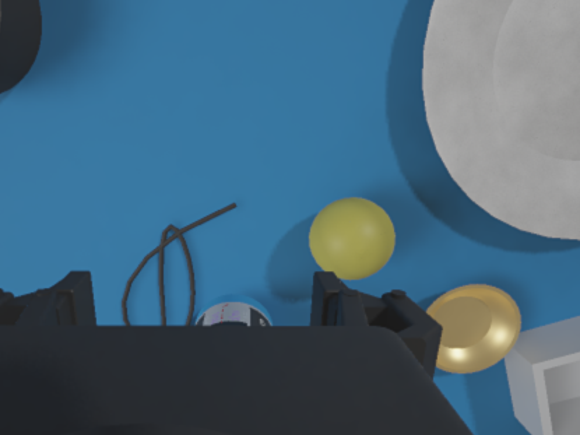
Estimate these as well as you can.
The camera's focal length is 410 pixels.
the plate @ (559, 111) left or right of hand	right
the ball @ (352, 238) vs the bowl @ (474, 327) gripper proximity	ball
Up/down to aim the fingers at the plate @ (559, 111) (camera frame)	up
depth at the plate @ (559, 111) (cm)	27.6
